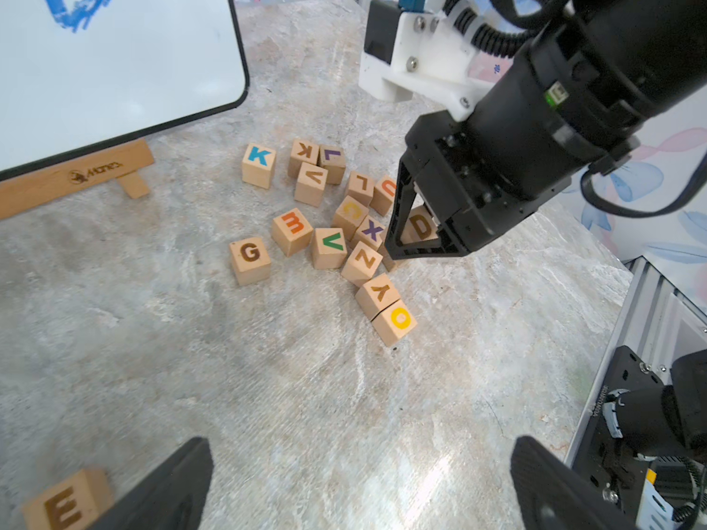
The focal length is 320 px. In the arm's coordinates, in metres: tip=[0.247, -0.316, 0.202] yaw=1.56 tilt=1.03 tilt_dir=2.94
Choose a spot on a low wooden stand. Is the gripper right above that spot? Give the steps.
Low wooden stand: at (96, 167)
Going straight down, the gripper lands at: (291, 459)
Offset right in the image ≈ -0.181 m
Offset up in the image ≈ 0.187 m
Image right, in the arm's axes = (cos(yaw), sin(yaw)) = (cos(1.56), sin(1.56)) = (0.011, 1.000)
Image up, in the arm's axes = (-sin(yaw), cos(yaw)) = (-1.000, 0.011)
Move = offset right * image right + offset up * image up = -0.181 * (0.011, 1.000) + 0.187 * (-1.000, 0.011) = (-0.189, -0.179) m
Goal = tip + move = (0.247, -0.316) + (-0.189, -0.179) = (0.058, -0.495) m
Distance to move = sqrt((-0.189)^2 + (-0.179)^2) = 0.260 m
Lined up (within 0.02 m)? 0.260 >= 0.02, so no
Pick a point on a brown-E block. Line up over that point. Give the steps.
Brown-E block: at (249, 255)
Going straight down, the gripper lands at: (291, 459)
Offset right in the image ≈ -0.059 m
Offset up in the image ≈ 0.151 m
Image right, in the arm's axes = (cos(yaw), sin(yaw)) = (cos(1.56), sin(1.56)) = (0.011, 1.000)
Image up, in the arm's axes = (-sin(yaw), cos(yaw)) = (-1.000, 0.011)
Move = offset right * image right + offset up * image up = -0.059 * (0.011, 1.000) + 0.151 * (-1.000, 0.011) = (-0.152, -0.057) m
Goal = tip + move = (0.247, -0.316) + (-0.152, -0.057) = (0.095, -0.373) m
Distance to move = sqrt((-0.152)^2 + (-0.057)^2) = 0.162 m
Lined up to begin with (within 0.02 m)? 0.162 >= 0.02, so no
